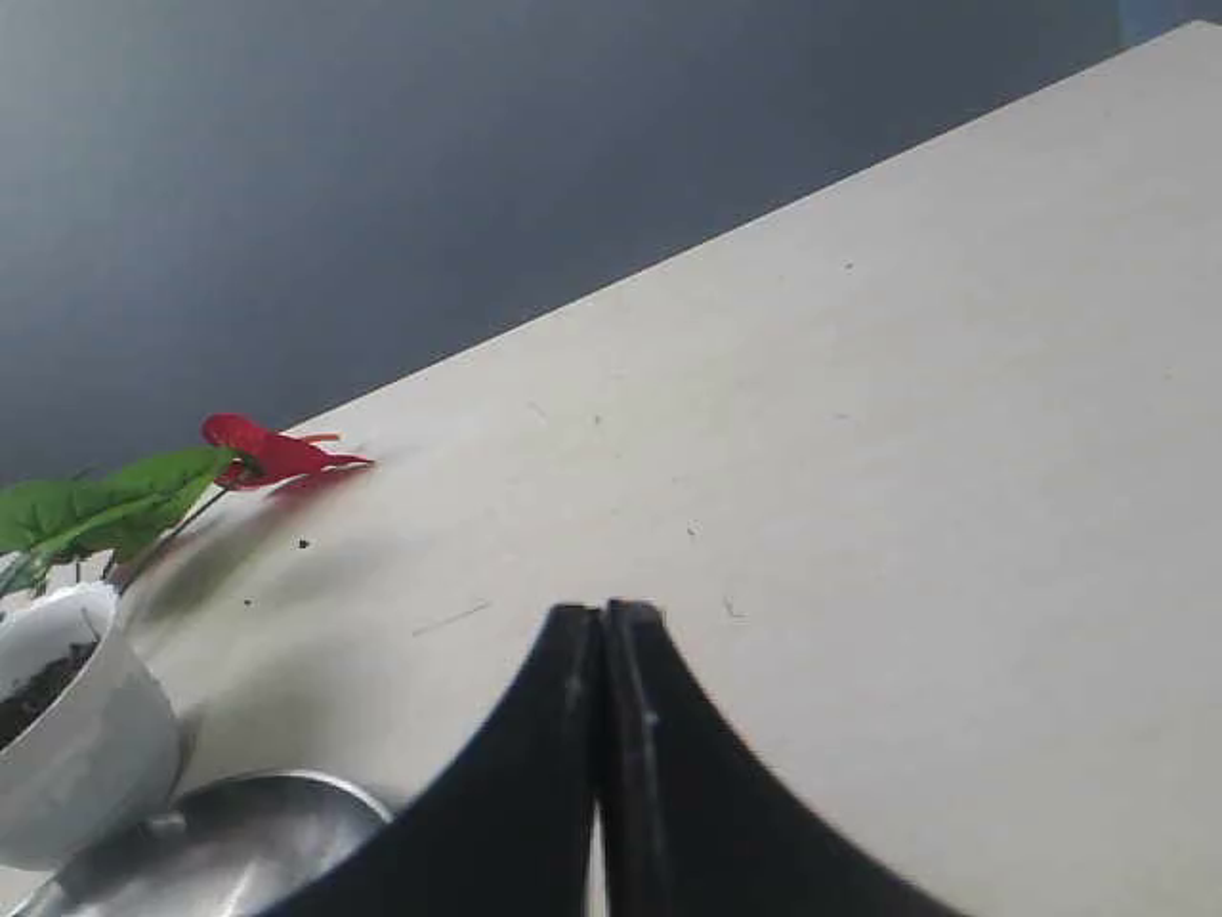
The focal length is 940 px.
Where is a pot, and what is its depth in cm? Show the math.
Position in the image: (75, 746)
Edge pixels: (91, 581), (91, 845)
Size in pixels = 845 − 581 = 264 px
Actual size ≈ 11.8 cm
Distance = focal length × actual size ÷ size in pixels = 940 × 11.8 ÷ 264 = 42.0 cm
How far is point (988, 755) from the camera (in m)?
0.285
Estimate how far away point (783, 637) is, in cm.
35.5
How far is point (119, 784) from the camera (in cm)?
40.8
